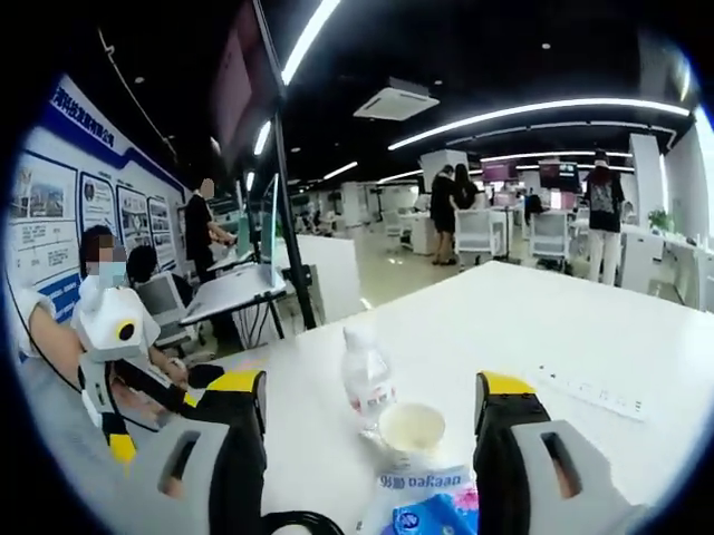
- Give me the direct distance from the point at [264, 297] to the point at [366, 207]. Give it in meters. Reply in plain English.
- Roughly 5.27 m.
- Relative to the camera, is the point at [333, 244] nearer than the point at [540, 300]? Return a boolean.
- false
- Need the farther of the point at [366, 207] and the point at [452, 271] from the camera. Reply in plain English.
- The point at [366, 207] is further away.
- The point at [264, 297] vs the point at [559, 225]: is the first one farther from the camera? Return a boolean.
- false
